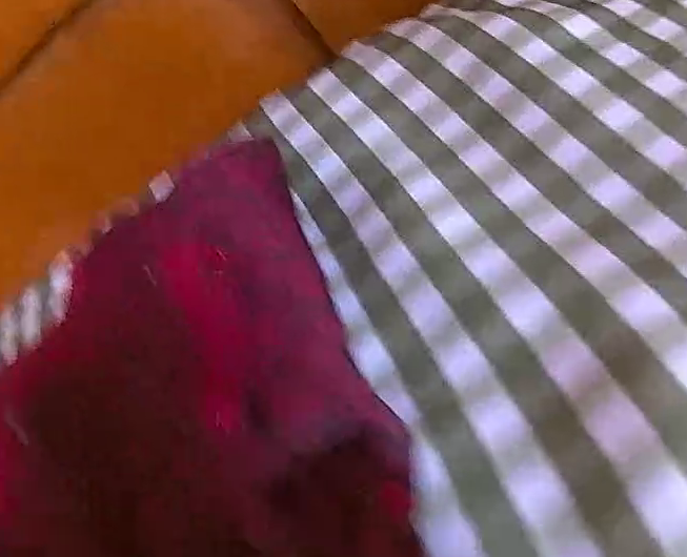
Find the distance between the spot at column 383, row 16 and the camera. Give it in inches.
17.4 in, roughly.
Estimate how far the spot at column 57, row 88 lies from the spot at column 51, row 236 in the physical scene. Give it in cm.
They're about 12.2 cm apart.
